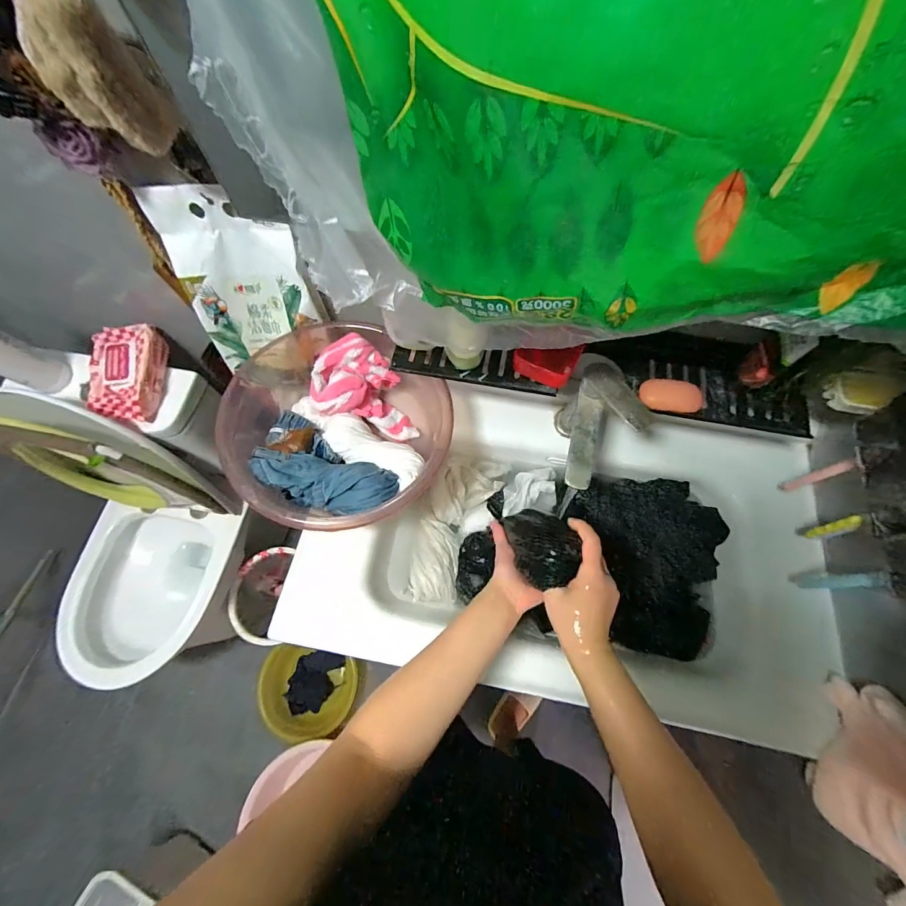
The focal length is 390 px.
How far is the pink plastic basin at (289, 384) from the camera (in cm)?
64.5
